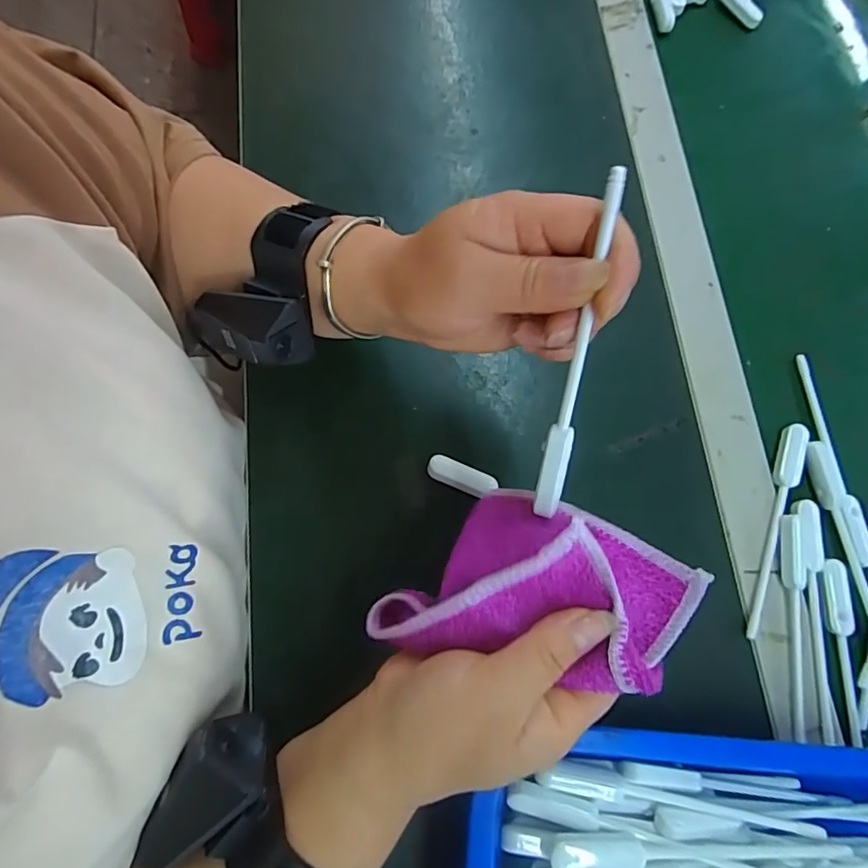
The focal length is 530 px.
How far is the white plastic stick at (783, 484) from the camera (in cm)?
33.2
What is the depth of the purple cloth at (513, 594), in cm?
23.9
